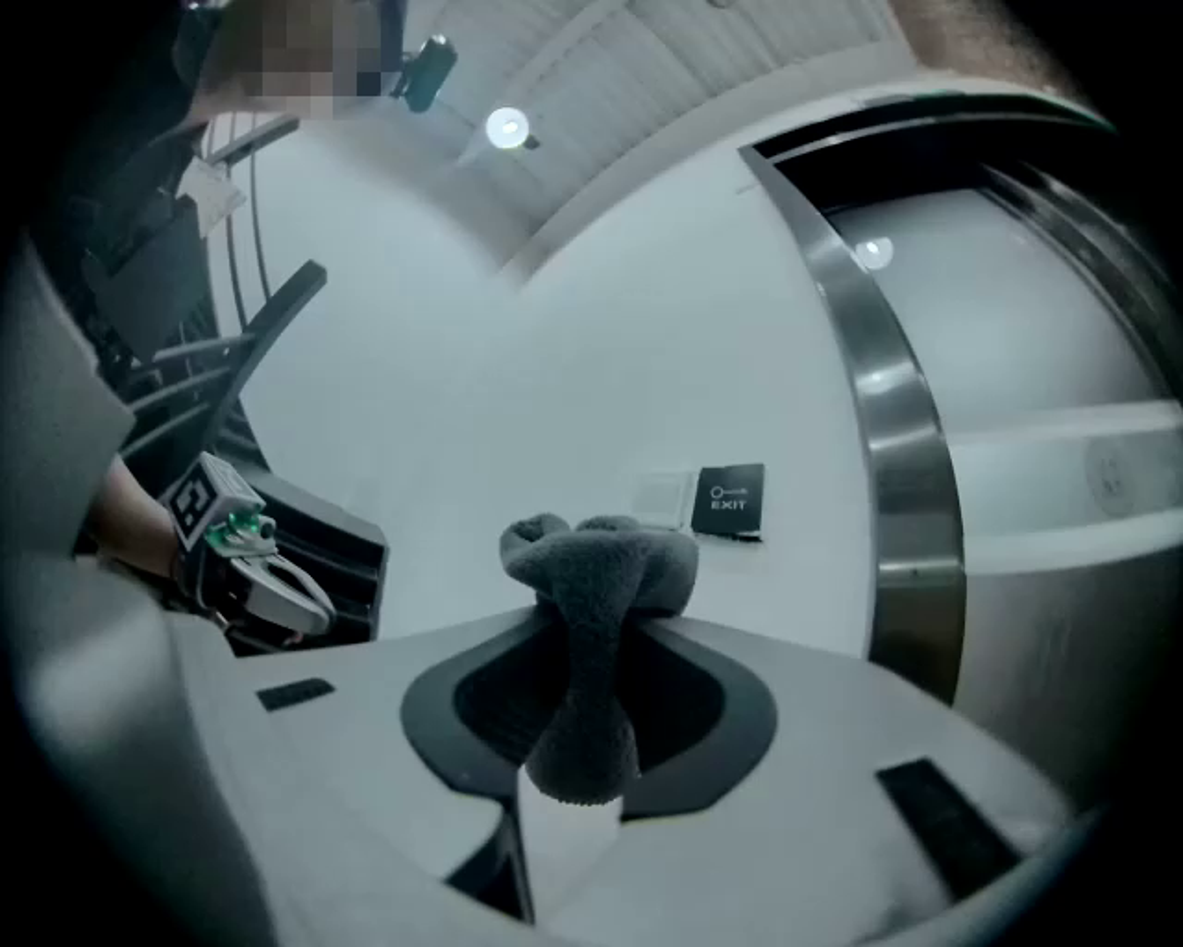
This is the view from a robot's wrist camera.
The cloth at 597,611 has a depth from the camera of 9 cm.
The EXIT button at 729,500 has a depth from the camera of 30 cm.
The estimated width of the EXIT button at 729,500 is 8 cm.
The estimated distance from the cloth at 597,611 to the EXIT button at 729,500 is 26 cm.
